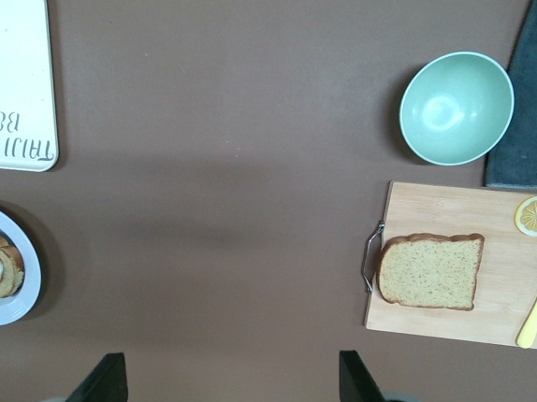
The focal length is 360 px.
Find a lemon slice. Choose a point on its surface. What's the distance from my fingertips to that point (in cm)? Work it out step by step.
Where the fingertips would meet: at (233, 357), depth ≈ 16.4 cm
Lemon slice: at (534, 214), depth ≈ 50.2 cm
Ahead = object depth - fingertip depth = 50.2 - 16.4 = 33.8 cm
Right of the fingertips ≈ 39.9 cm
Down from the fingertips ≈ -7.6 cm
Straight-line distance = sqrt(ahead^2 + right^2 + down^2) = sqrt(33.8^2 + 39.9^2 + (-7.6)^2) = 52.8 cm
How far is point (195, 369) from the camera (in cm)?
63.4
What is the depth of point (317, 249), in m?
0.556
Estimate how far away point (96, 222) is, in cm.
57.7
